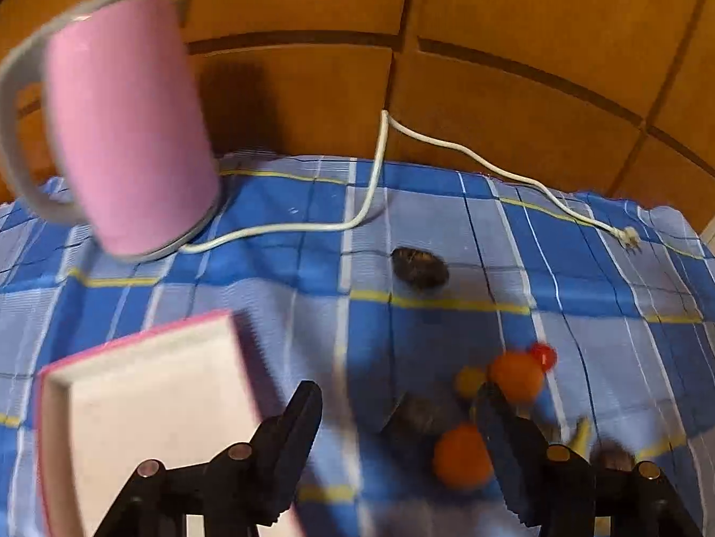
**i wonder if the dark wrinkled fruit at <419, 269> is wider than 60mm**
no

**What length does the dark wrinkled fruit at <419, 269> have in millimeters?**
47mm

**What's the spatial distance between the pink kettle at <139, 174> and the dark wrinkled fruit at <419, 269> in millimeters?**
243mm

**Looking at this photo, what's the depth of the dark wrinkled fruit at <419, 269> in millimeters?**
259mm

